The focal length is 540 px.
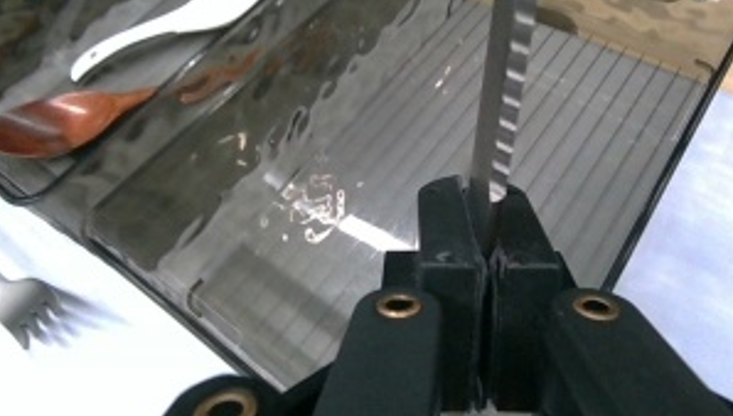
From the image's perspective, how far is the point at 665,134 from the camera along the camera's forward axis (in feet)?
0.828

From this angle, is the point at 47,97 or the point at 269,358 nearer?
the point at 269,358

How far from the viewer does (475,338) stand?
3.09 inches

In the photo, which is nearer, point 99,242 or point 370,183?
point 99,242

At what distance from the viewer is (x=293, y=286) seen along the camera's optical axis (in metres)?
0.247

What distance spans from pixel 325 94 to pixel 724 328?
0.663 ft

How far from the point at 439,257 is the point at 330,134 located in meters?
0.210

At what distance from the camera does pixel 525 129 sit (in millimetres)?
267

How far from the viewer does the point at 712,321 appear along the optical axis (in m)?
0.208

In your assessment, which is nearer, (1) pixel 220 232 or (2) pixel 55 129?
(1) pixel 220 232

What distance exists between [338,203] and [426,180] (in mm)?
45

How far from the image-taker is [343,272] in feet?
0.809

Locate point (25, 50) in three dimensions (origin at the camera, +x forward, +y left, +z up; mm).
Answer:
(338, 207, 97)

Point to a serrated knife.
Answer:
[510, 33]

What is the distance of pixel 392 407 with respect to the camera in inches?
2.12

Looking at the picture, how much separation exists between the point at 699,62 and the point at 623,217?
10.4cm

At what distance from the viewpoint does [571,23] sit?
295 millimetres

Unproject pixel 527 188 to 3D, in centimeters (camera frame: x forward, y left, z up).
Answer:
(25.2, -7.8, 1.0)
